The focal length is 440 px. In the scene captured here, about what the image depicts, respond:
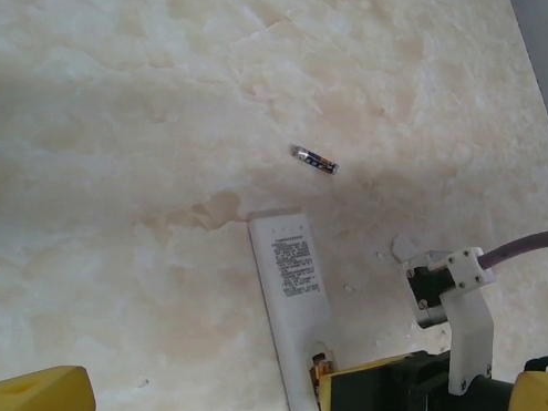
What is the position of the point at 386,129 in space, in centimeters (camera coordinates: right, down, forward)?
(11.7, -7.8, 44.8)

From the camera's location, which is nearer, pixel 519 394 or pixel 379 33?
pixel 519 394

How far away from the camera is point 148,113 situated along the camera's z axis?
1.044 feet

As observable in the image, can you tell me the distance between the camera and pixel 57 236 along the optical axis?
0.265 m

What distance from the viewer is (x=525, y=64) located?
2.177ft

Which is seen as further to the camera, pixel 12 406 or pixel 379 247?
pixel 379 247

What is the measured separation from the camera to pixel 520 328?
0.476 meters

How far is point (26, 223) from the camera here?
259mm

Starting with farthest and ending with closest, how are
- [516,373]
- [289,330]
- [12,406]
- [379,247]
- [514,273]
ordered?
[514,273]
[516,373]
[379,247]
[289,330]
[12,406]

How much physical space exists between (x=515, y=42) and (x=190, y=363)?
67.8 centimetres

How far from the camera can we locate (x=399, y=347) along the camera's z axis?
0.376 meters

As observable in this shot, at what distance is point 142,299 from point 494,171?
1.488 ft

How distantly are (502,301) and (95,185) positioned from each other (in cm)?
43.3

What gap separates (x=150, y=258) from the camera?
0.948 ft

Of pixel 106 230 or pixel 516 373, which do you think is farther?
pixel 516 373

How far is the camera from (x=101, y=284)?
0.269 m

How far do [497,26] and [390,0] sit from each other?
9.51 inches

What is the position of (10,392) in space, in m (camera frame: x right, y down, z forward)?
(-0.047, 0.033, 0.078)

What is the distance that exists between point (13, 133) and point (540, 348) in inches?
22.06

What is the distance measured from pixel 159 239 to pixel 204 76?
0.450ft

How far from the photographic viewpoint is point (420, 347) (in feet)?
1.276

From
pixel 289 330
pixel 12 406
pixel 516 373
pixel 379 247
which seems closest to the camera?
pixel 12 406

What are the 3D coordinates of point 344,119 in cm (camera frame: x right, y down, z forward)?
(6.8, -8.2, 42.0)
